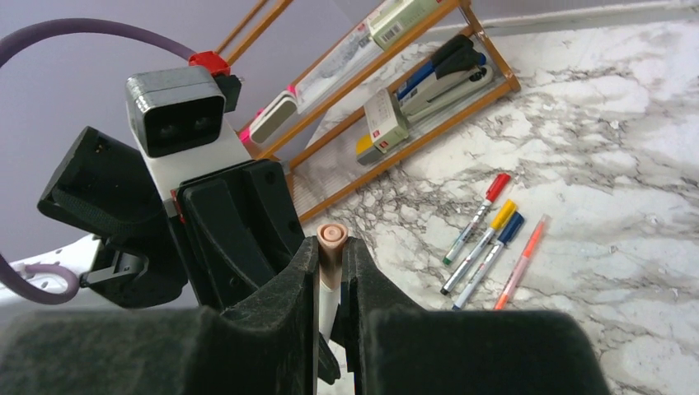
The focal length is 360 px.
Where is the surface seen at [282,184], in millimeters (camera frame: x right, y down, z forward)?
(-42, -9, 215)

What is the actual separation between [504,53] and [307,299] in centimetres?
60.4

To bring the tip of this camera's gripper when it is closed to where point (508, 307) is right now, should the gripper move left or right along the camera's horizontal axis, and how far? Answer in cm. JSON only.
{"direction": "right", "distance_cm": 18.1}

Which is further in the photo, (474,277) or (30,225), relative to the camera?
(30,225)

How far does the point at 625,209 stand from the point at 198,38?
74.3 cm

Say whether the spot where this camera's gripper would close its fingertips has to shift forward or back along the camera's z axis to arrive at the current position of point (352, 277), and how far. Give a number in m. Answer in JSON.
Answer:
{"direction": "back", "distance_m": 0.052}

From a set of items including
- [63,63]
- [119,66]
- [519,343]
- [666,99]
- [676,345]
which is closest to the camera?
[519,343]

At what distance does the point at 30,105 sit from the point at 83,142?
518mm

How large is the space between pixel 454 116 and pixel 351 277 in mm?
497

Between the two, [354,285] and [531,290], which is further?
[531,290]

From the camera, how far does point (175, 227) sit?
20.1 cm

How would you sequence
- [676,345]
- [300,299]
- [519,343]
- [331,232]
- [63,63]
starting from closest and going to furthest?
[519,343], [300,299], [331,232], [676,345], [63,63]

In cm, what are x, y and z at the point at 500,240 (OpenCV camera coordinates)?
(17.8, 4.9, 42.8)

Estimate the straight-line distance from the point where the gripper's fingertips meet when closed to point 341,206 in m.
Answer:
0.518

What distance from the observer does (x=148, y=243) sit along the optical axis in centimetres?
27.6

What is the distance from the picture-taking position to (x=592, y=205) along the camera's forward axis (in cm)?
38.6

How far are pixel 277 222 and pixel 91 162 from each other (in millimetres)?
134

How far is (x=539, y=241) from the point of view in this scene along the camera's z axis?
406 mm

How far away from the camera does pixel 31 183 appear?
2.005ft

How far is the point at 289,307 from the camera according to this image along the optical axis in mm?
76

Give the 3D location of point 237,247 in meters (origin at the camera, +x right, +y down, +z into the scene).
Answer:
(-0.061, 0.025, 0.191)

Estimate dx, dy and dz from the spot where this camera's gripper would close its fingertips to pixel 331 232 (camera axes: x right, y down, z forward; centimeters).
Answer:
(-0.1, -0.6, -1.4)

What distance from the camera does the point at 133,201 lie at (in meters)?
0.245

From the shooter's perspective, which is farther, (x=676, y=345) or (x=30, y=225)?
(x=30, y=225)

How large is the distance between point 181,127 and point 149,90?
0.024m

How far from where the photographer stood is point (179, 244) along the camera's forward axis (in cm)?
20.5

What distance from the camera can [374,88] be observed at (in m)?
0.768
